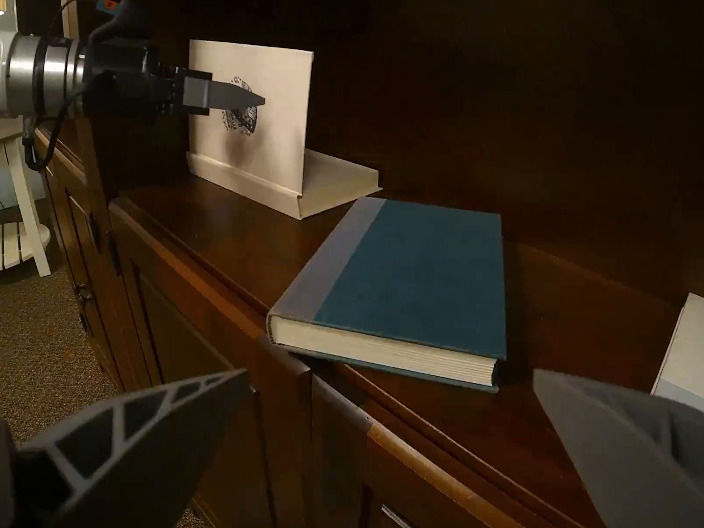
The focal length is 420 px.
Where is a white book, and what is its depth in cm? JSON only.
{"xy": [277, 87], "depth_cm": 45.4}
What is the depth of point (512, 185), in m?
0.475
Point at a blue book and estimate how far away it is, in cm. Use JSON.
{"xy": [413, 281], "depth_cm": 33.4}
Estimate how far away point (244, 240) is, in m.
0.440
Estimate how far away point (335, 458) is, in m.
0.302
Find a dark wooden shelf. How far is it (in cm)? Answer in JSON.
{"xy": [233, 243], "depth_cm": 43.1}
